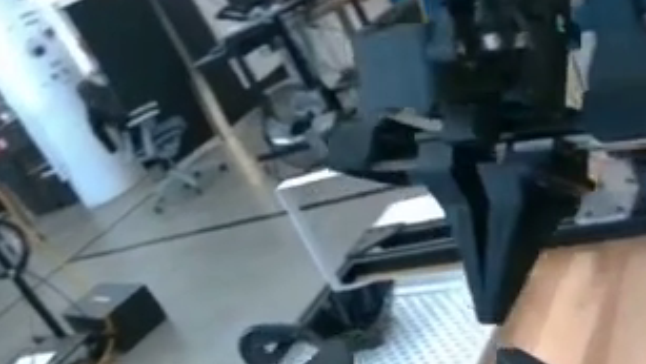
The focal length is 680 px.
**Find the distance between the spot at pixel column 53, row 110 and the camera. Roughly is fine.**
It's 209 in away.

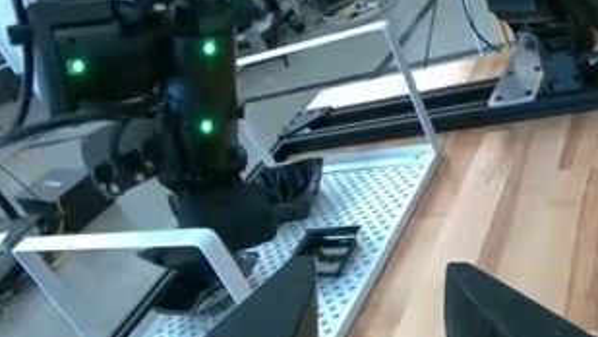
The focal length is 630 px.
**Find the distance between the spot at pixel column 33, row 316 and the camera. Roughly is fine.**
It's 107 in away.

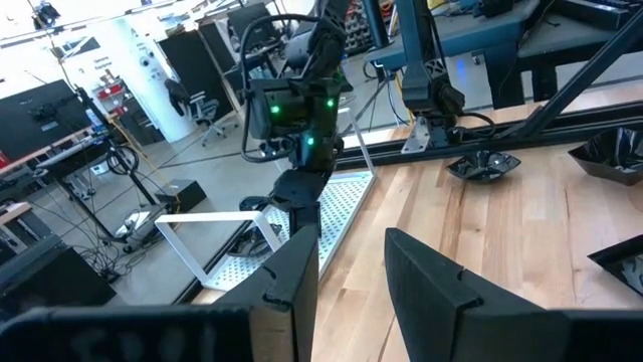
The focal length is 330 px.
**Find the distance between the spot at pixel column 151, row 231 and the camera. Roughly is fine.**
It's 117 in away.

